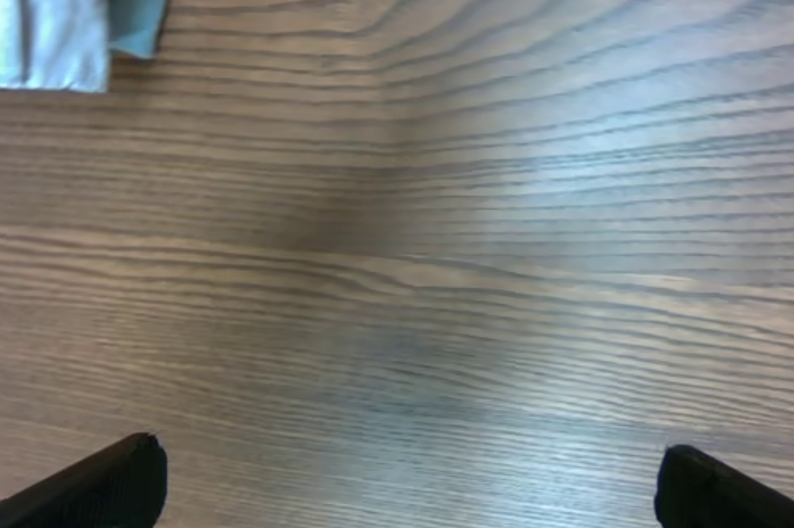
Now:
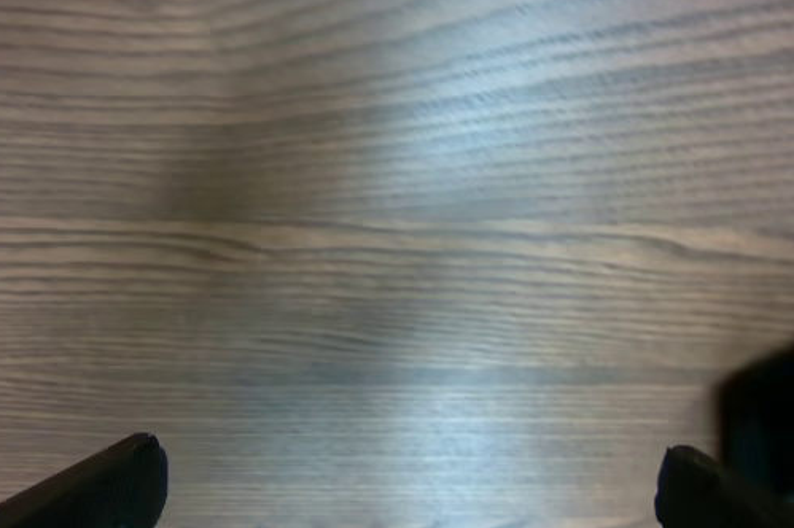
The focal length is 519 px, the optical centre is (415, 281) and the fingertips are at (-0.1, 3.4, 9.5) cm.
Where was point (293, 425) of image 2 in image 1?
[414, 455]
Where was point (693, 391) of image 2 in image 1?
out of view
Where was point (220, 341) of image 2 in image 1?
[357, 366]
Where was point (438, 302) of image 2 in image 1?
[571, 350]
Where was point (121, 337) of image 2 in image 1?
[270, 355]
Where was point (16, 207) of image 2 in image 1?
[198, 232]
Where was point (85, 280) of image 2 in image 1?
[245, 300]
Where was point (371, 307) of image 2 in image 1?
[504, 349]
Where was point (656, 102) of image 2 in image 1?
out of view
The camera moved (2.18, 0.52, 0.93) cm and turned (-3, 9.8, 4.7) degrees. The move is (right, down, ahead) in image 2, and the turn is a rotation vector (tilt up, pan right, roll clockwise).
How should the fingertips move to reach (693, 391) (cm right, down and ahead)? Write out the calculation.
Same point in image 1: out of view, so can't triangulate
Depth ≈ 26.8 cm
Right of the camera ≈ 14.5 cm
Down from the camera ≈ 5.8 cm
Offset = (right, down, depth) - fingertips = (14.5, 5.8, 26.8) - (-0.1, 3.4, 9.5) = (14.6, 2.4, 17.3) cm
Is that point where the fingertips would close? no
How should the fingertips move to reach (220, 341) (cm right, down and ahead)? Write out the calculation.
Same point in image 1: (357, 366)
Lens distortion: small
Without the rotation = (357, 366) rotated by (3, -9.8, -4.7) degrees = (272, 349)
Disparity in x = 272 - 220 = 52 px
Pixels from centre = 272 - 415 = -143 px
Depth = (focal length * move right - pixels from centre * move ahead) / disparity = (519 * 2.18 - (-143) * 0.93) / 52 = (1131.42 - (-132.99)) / 52 = 1264.41 / 52 = 24.3 cm
Right of the camera = (x - centre x) * depth / focal length = (220 - 415) * 24.3 / 519 = -9.1 cm
Down from the camera = (y - centre y) * depth / focal length = (341 - 281) * 24.3 / 519 = 2.8 cm
Offset = (right, down, depth) - fingertips = (-9.1, 2.8, 24.3) - (-0.1, 3.4, 9.5) = (-9.0, -0.6, 14.8) cm
Is that point where the fingertips would close? no
